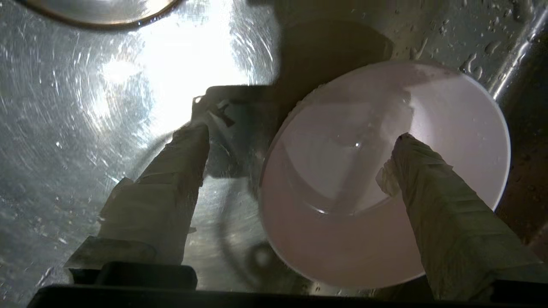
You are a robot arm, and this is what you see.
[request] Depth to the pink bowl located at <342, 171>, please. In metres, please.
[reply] About 0.171 metres
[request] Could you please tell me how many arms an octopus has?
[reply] Eight arms
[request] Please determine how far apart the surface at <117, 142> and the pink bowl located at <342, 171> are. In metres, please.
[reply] About 0.133 metres
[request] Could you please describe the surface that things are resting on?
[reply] It is a shiny, scratched metallic surface that looks like the bottom of a sink.
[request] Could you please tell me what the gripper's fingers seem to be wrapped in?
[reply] They seem to be wrapped in a pale, wrinkled material that looks like tape.
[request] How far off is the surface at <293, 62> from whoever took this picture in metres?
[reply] About 0.148 metres
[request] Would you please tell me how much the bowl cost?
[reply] I'm sorry, but the photo can't show how much the bowl cost.
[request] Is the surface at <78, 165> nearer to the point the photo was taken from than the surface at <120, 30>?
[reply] No
